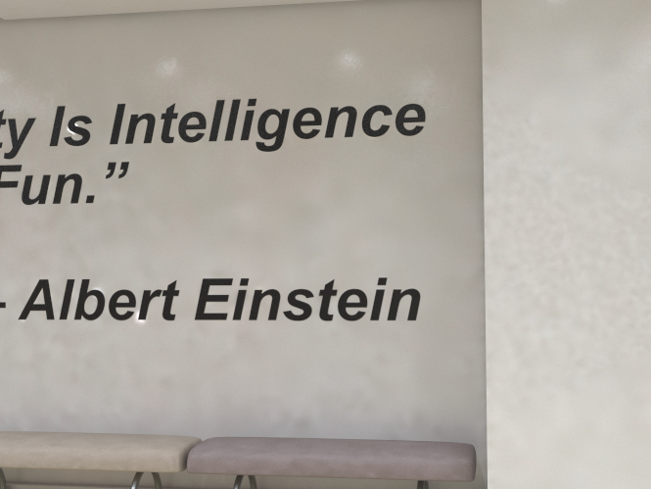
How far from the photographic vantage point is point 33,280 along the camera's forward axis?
6.44 m

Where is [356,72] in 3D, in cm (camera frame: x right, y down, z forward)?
(22, -119, 598)

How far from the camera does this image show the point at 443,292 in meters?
5.84

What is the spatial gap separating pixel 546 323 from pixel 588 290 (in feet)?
0.99

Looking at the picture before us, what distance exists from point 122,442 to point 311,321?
147 cm

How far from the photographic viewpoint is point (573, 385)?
15.9 ft

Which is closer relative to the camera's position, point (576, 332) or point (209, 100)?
point (576, 332)

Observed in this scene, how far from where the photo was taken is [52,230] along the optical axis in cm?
641

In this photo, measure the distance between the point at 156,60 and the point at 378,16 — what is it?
163 cm

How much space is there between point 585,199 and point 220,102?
269 centimetres

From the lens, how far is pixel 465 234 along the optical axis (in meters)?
5.82

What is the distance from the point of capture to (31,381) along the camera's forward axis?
253 inches

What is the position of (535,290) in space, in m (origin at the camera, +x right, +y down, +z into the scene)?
(1.20, 0.26, 4.89)

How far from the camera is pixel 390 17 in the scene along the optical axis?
5.95 meters

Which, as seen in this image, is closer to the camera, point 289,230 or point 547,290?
point 547,290

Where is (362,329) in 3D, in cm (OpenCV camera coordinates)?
(26, 58, 595)

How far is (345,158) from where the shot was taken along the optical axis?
5.99 m

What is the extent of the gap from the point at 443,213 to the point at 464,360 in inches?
39.3

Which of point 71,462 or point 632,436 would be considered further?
point 71,462

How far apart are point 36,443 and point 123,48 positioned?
9.21 feet

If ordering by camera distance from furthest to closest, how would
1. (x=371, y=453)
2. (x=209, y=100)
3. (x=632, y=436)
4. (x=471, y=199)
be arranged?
(x=209, y=100)
(x=471, y=199)
(x=371, y=453)
(x=632, y=436)

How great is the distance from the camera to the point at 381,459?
17.5ft

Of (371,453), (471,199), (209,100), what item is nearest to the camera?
(371,453)
